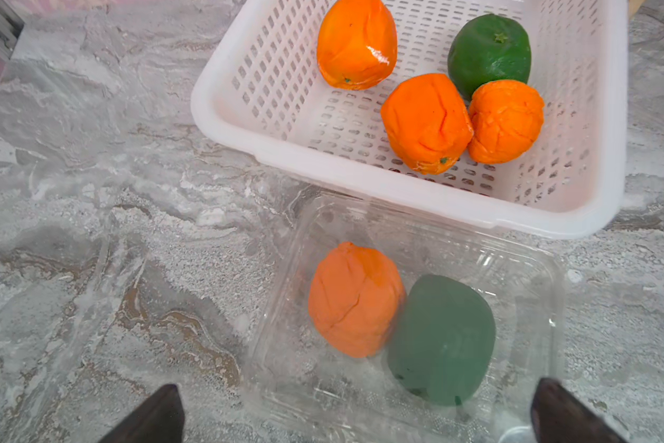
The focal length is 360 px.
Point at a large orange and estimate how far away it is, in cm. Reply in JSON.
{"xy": [357, 39], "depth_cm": 30.1}
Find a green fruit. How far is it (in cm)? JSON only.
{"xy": [491, 52], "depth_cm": 29.9}
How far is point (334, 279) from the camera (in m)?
0.226
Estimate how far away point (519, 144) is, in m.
0.271
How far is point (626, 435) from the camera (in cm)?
23.0
